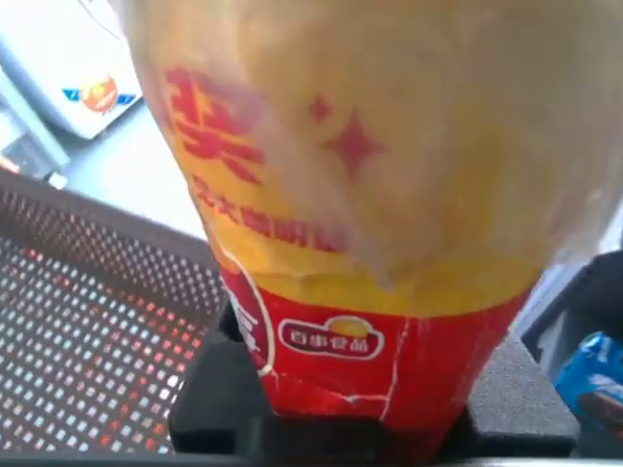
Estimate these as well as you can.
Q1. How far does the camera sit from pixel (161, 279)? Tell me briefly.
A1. Somewhere near 33.4 centimetres.

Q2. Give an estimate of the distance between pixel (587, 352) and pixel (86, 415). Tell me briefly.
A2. 53.4 centimetres

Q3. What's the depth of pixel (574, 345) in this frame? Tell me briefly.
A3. Depth: 57.4 centimetres.

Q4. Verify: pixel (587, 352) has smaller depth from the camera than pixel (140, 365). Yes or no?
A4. No.

